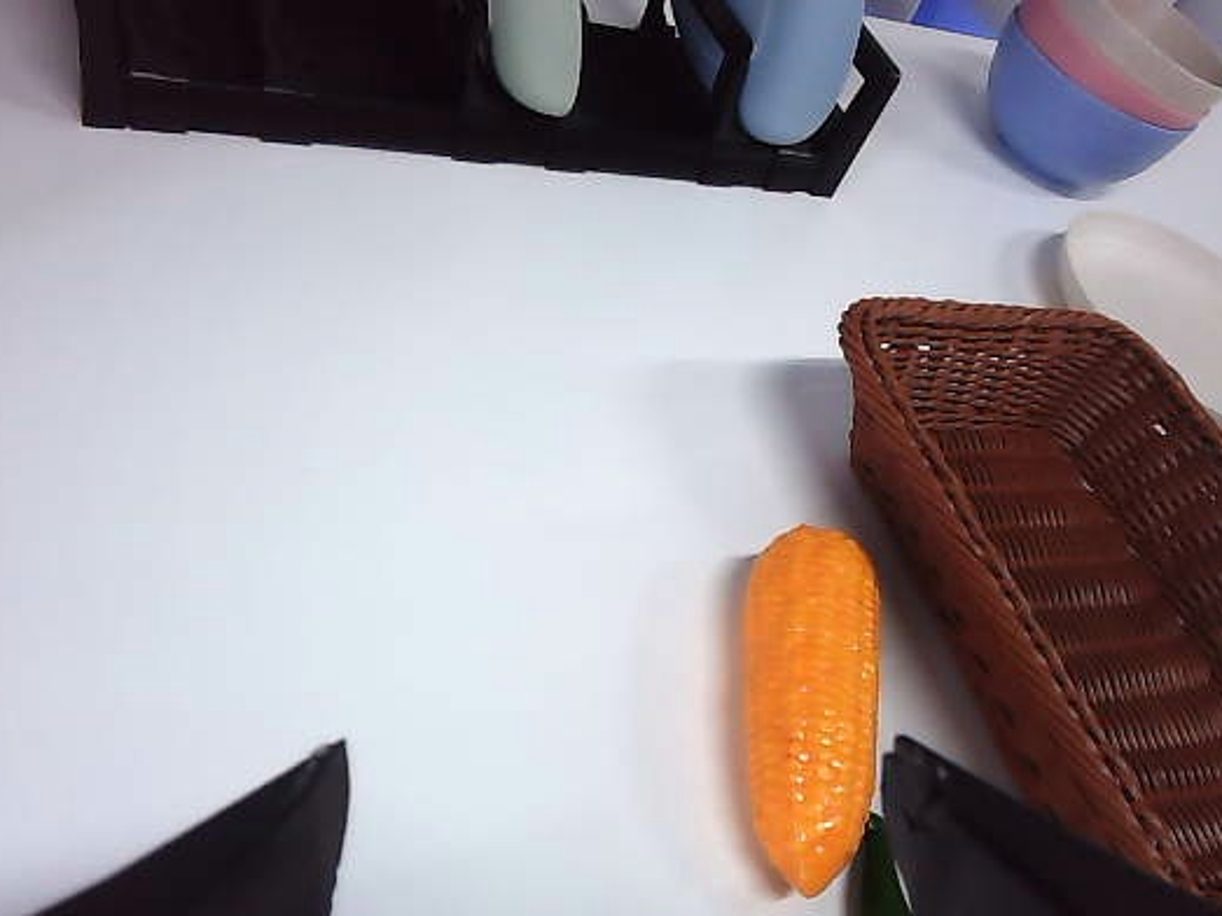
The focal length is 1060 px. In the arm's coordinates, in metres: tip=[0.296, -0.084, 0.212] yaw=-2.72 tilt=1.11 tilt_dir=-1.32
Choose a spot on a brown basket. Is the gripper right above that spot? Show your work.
Brown basket: at (1148, 629)
Spot straight below the gripper: below the image
Gap right in the image ≈ 0.302 m
Gap up in the image ≈ 0.220 m
Image right, in the arm's axes = (cos(yaw), sin(yaw)) = (cos(-2.72), sin(-2.72)) = (-0.912, -0.409)
Image up, in the arm's axes = (-sin(yaw), cos(yaw)) = (0.409, -0.912)
Move = gap right × image right + gap up × image up = 0.302 × (-0.912, -0.409) + 0.220 × (0.409, -0.912) = (-0.185, -0.324) m
Target = tip + move = (0.296, -0.084) + (-0.185, -0.324) = (0.111, -0.408) m
Length of the move = √((-0.185)² + (-0.324)²) = 0.373 m
Lined up (within 0.02 m)? 0.373 ≥ 0.02, so no
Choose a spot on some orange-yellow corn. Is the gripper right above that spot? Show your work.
Orange-yellow corn: at (811, 594)
Spot straight below the gripper: below the image
Gap right in the image ≈ 0.119 m
Gap up in the image ≈ 0.168 m
Image right, in the arm's axes = (cos(yaw), sin(yaw)) = (cos(-2.72), sin(-2.72)) = (-0.912, -0.409)
Image up, in the arm's axes = (-sin(yaw), cos(yaw)) = (0.409, -0.912)
Move = gap right × image right + gap up × image up = 0.119 × (-0.912, -0.409) + 0.168 × (0.409, -0.912) = (-0.040, -0.202) m
Target = tip + move = (0.296, -0.084) + (-0.040, -0.202) = (0.256, -0.286) m
Length of the move = √((-0.040)² + (-0.202)²) = 0.206 m
Lined up (within 0.02 m)? 0.206 ≥ 0.02, so no
